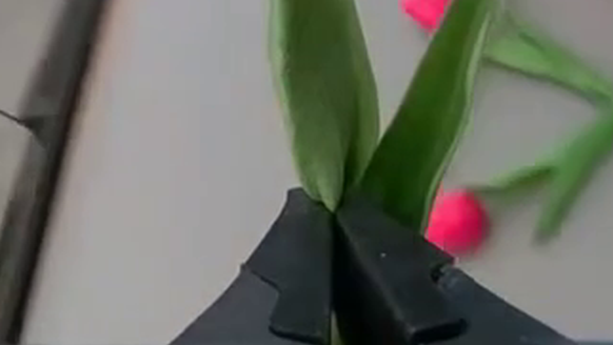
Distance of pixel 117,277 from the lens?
Pixel 117,277 sits 465 millimeters from the camera.
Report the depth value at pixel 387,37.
The camera is separated from pixel 387,37 by 449 millimeters.
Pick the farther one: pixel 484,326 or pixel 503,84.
Of pixel 484,326 and pixel 503,84, the camera is farther from pixel 503,84.
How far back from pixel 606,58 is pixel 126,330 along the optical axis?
Subtracting the depth of pixel 606,58 from that of pixel 126,330 gives 69 millimeters.
